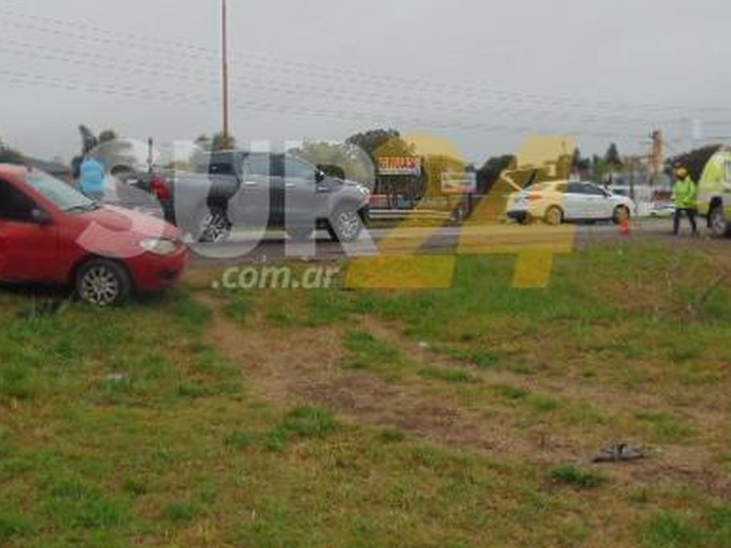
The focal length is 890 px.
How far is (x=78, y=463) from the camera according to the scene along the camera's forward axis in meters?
5.34

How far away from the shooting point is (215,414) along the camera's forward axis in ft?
22.1

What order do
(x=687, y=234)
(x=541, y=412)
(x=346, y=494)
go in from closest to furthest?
(x=346, y=494), (x=541, y=412), (x=687, y=234)

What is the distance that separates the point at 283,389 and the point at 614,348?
13.3 ft

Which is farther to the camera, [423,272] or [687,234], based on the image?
[687,234]

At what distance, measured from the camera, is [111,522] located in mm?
4510

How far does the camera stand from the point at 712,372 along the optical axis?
878 cm

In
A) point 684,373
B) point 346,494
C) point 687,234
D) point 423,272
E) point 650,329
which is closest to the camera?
point 346,494

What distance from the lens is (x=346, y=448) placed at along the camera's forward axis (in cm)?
602

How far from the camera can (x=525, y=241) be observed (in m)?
18.2

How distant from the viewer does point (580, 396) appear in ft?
26.1

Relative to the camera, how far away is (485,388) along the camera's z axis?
316 inches

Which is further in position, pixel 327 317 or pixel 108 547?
pixel 327 317

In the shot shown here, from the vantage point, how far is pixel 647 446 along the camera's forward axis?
6371 mm

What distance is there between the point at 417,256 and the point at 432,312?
3468 mm

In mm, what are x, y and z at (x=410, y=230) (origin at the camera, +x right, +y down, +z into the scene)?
(986, -973, 19856)

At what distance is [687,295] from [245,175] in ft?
23.5

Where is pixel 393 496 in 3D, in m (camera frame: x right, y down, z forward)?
(0.15, 1.24, 5.09)

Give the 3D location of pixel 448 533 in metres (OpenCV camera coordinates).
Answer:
(0.41, 1.29, 4.57)

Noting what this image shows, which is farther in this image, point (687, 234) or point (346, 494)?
point (687, 234)

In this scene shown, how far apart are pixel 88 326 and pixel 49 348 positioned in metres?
0.77

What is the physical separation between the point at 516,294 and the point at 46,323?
6460mm

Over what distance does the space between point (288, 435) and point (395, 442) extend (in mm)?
738
